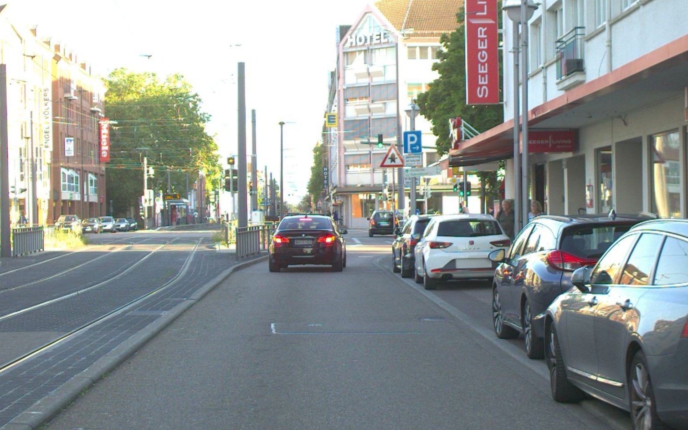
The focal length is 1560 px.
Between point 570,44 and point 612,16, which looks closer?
point 612,16

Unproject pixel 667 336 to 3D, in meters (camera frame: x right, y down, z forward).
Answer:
(1.85, 0.69, 8.94)

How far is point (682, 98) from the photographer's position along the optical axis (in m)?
27.0

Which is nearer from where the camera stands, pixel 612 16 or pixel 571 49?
pixel 612 16

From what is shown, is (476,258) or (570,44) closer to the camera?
(476,258)

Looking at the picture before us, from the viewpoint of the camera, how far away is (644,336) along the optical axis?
9.09 meters

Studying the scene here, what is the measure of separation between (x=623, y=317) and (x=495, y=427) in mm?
1460

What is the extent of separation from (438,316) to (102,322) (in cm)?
529

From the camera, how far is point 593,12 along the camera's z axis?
3796 centimetres

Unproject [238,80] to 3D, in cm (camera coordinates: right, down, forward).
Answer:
(-359, -454, 5307)

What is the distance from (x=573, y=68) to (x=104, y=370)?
26769mm

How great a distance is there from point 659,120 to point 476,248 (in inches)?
168

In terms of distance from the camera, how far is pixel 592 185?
1519 inches

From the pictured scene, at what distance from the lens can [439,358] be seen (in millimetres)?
16696

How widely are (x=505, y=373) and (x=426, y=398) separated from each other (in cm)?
224

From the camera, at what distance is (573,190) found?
1637 inches

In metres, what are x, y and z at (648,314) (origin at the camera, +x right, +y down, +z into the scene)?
(1.90, 0.61, 9.76)

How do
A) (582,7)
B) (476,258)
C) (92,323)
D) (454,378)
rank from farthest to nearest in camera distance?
(582,7)
(476,258)
(92,323)
(454,378)

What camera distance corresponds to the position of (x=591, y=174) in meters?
38.6

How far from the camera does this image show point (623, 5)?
107 ft

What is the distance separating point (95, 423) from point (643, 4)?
74.3 ft

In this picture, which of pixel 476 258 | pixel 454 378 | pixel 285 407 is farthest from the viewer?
pixel 476 258

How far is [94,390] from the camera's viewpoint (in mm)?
12983
